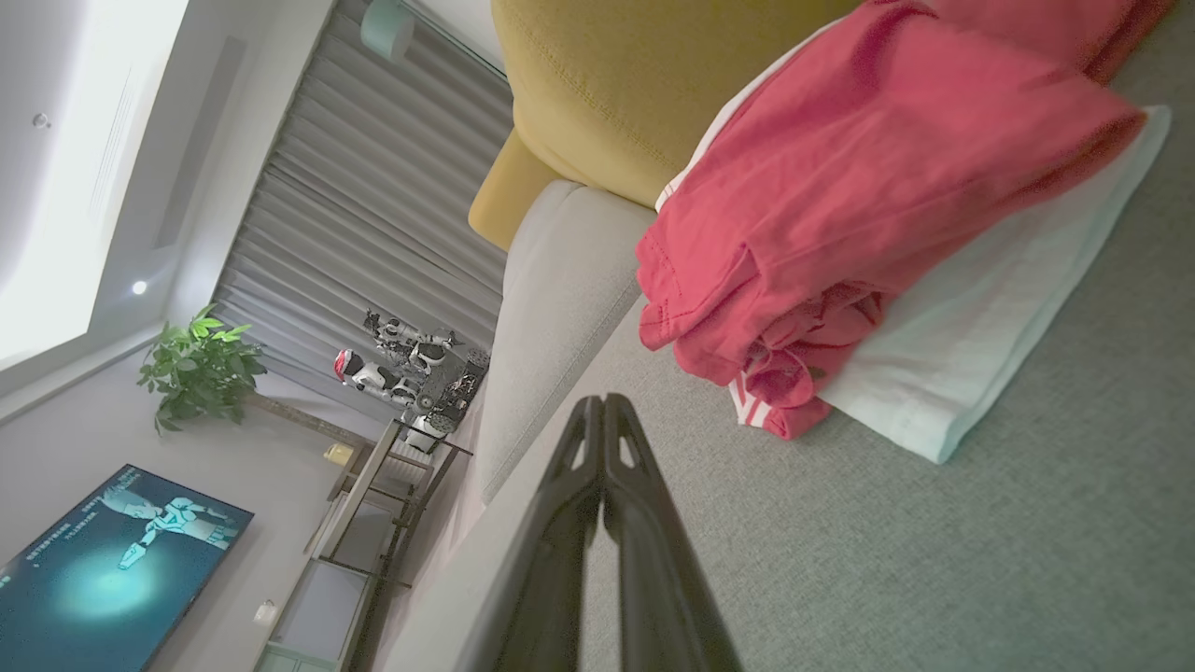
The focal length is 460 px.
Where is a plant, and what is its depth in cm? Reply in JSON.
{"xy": [201, 370], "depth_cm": 297.9}
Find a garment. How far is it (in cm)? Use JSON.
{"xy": [840, 204], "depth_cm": 13.2}
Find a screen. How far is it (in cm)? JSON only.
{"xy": [104, 560], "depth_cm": 206.7}
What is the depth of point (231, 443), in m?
3.08
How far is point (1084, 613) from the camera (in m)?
0.11
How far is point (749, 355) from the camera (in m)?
0.21
